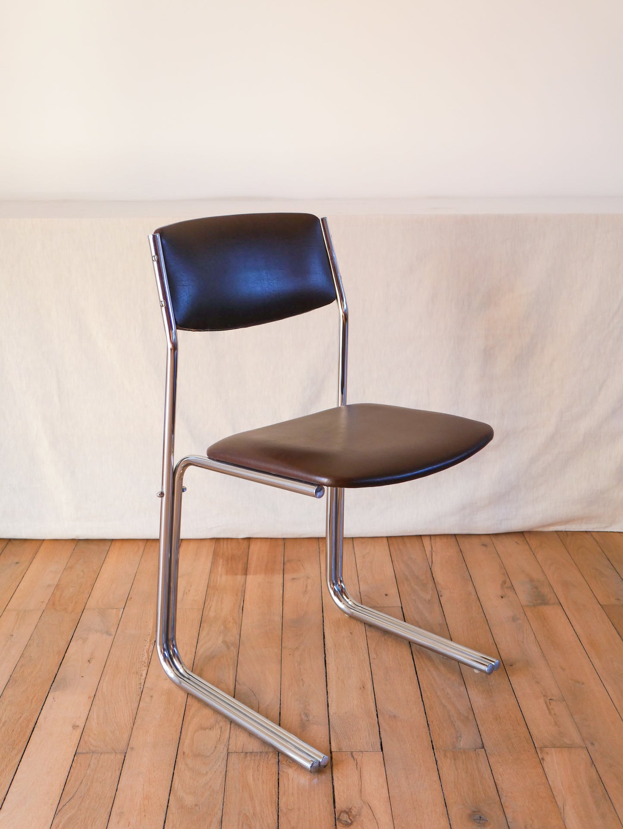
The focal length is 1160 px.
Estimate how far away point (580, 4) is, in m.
2.398
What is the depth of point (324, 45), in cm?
242.2
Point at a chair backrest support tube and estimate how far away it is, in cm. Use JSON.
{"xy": [342, 314], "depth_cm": 195.4}
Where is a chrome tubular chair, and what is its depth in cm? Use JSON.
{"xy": [286, 449], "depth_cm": 170.2}
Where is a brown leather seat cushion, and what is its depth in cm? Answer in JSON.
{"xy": [357, 445], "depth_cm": 170.7}
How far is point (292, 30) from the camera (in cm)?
241.1
